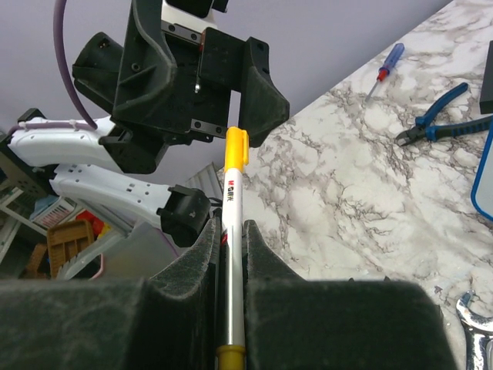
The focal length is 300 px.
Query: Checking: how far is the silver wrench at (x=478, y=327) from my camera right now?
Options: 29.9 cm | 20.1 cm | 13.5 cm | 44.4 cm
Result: 29.9 cm
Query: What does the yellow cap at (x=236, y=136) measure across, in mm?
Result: 13 mm
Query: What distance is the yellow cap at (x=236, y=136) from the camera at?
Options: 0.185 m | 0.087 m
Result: 0.185 m
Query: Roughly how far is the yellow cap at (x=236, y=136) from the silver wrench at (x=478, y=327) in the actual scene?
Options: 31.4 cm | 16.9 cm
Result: 31.4 cm
